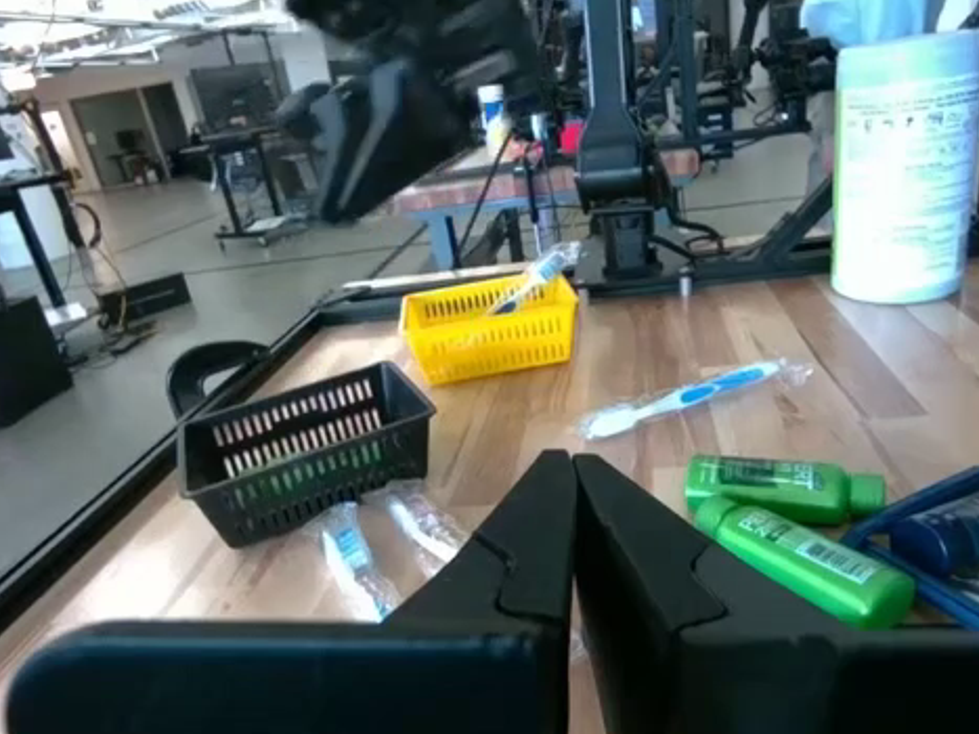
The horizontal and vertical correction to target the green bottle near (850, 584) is 12.9 cm right and 11.8 cm down.
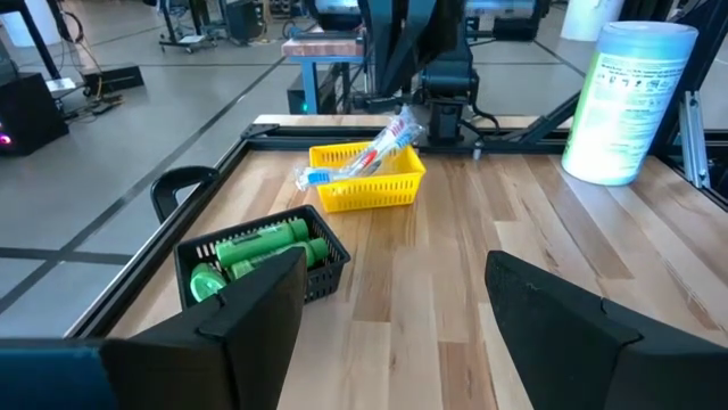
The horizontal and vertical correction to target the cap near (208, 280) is 14.7 cm left and 11.1 cm down.
